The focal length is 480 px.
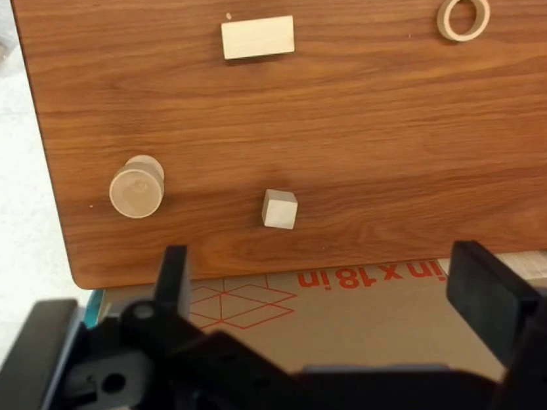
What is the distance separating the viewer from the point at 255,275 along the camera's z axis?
1.764 ft

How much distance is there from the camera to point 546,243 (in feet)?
1.803

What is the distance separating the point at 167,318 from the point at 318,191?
1.323 ft

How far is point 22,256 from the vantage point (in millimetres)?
1317

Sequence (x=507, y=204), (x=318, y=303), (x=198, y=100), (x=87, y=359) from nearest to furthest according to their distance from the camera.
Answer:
1. (x=87, y=359)
2. (x=198, y=100)
3. (x=318, y=303)
4. (x=507, y=204)

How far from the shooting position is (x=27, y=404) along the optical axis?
3.19 inches

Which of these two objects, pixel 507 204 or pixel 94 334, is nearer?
pixel 94 334

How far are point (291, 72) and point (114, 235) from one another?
248 mm

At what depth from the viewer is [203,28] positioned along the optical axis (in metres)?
0.436

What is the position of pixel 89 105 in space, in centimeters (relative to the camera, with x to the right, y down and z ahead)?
(-17.6, -9.5, 45.0)

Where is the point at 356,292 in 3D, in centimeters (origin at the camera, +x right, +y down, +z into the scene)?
(8.6, 9.1, 50.9)

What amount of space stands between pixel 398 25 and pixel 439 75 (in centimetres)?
6.4

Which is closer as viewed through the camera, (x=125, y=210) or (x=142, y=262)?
(x=125, y=210)

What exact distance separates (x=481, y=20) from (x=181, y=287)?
0.426 meters

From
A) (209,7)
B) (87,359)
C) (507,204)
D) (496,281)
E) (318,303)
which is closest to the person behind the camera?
(87,359)

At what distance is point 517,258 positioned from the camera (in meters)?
0.547

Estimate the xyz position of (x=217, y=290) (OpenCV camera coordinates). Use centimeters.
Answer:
(-6.2, 9.3, 51.9)

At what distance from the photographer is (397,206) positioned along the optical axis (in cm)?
51.9

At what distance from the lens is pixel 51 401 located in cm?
8.3

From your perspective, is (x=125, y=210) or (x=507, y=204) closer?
(x=125, y=210)

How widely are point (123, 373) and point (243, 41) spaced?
0.356m

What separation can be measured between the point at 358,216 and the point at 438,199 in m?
0.086

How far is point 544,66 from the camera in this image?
47.9cm
